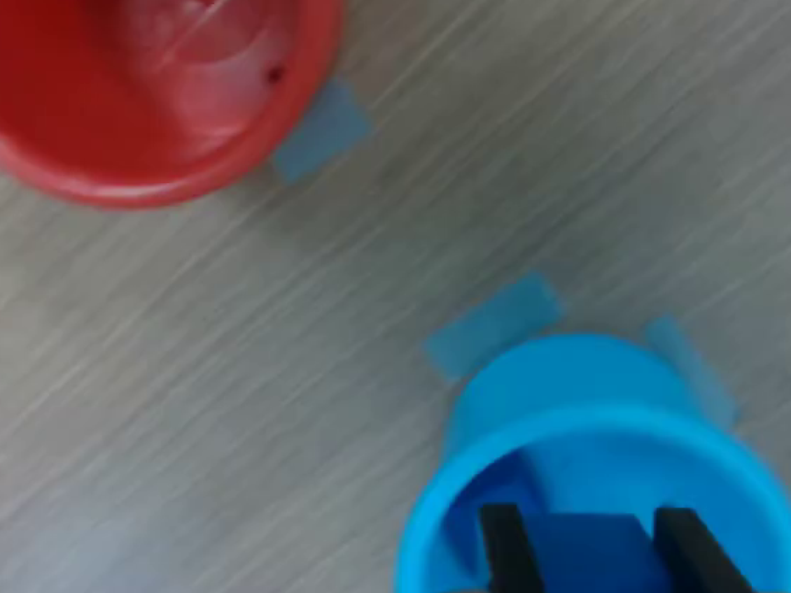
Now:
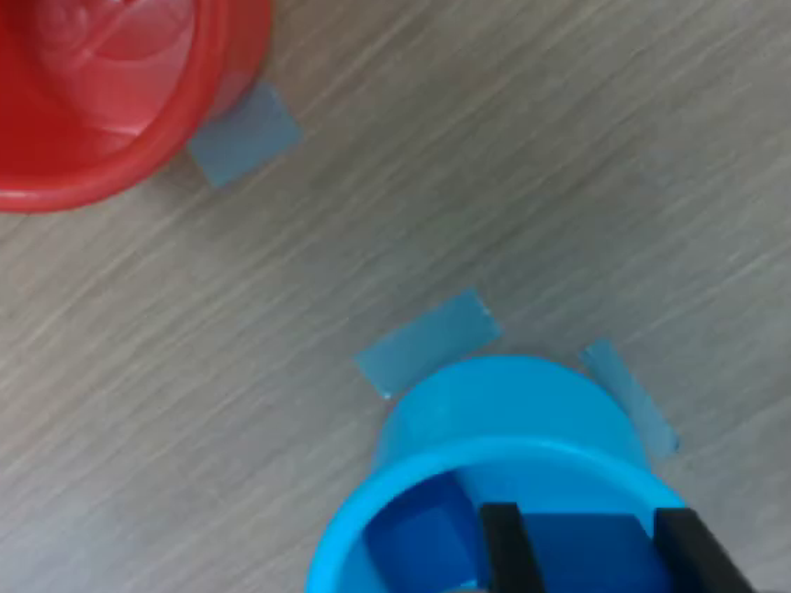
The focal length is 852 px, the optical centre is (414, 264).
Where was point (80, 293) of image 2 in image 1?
[158, 289]
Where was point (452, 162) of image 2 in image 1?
[517, 147]
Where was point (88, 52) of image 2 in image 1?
[170, 55]
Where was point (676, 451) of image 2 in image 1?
[744, 421]
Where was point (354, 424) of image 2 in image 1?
[426, 408]
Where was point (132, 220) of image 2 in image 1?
[208, 216]
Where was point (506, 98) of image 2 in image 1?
[567, 82]
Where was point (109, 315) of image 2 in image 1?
[187, 310]
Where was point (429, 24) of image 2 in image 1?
[491, 14]
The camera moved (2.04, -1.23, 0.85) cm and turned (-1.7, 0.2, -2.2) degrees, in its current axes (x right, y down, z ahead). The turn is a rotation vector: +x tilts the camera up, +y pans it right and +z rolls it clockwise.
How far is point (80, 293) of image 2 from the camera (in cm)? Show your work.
Same point in image 1: (158, 289)
Lens distortion: small
With the camera's turn undone = (158, 289) rotated by (1.7, -0.2, 2.2) degrees = (155, 254)
Disparity in x = 155 − 80 = 75 px
Pixels from centre = 155 − 414 = -259 px
Depth = (focal length × move right − pixels from centre × move ahead) / disparity = (852 × 2.04 − (-259) × 0.85) / 75 = (1738.08 − (-220.15)) / 75 = 1958.23 / 75 = 26.1 cm
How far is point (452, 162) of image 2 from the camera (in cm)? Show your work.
Same point in image 1: (517, 147)
Lens distortion: small
With the camera's turn undone = (517, 147) rotated by (1.7, -0.2, 2.2) degrees = (519, 125)
Disparity in x = 519 − 452 = 67 px
Pixels from centre = 519 − 414 = 105 px
Depth = (focal length × move right − pixels from centre × move ahead) / disparity = (852 × 2.04 − 105 × 0.85) / 67 = (1738.08 − 89.25) / 67 = 1648.83 / 67 = 24.6 cm
